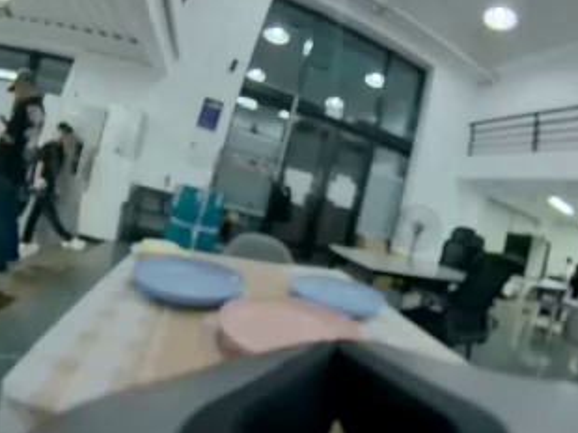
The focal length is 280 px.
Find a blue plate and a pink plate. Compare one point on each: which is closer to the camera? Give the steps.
Blue plate: at (355, 299), depth ≈ 73.8 cm
Pink plate: at (250, 325), depth ≈ 44.6 cm
Depths: 44.6 < 73.8
Answer: pink plate
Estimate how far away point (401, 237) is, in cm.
478.4
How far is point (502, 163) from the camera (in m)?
4.705
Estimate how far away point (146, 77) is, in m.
3.221
